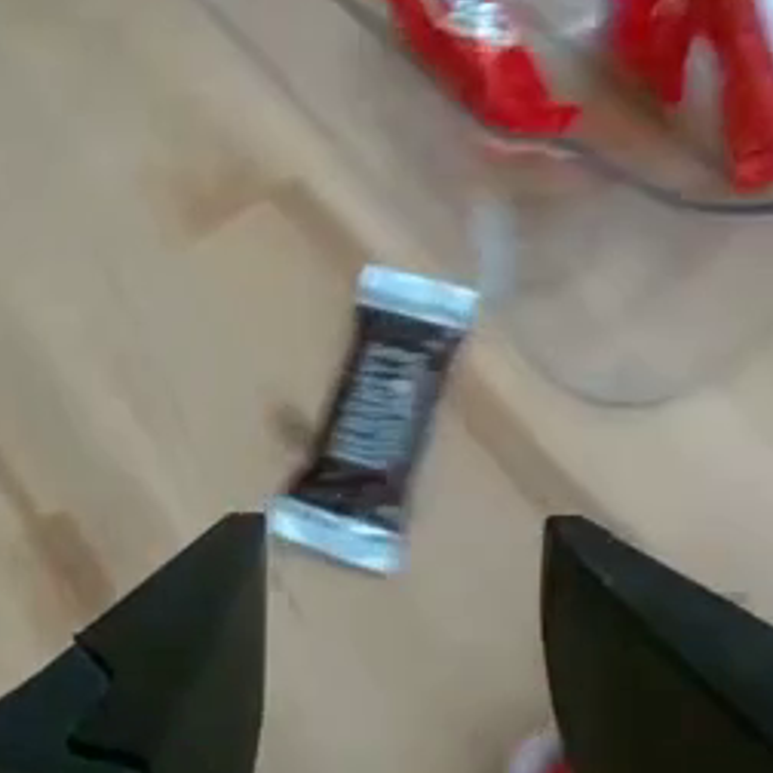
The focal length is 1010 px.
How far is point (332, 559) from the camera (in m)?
0.247
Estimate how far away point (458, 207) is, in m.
0.287
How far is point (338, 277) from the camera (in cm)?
28.1
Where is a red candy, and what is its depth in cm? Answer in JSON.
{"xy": [455, 26], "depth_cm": 28.4}
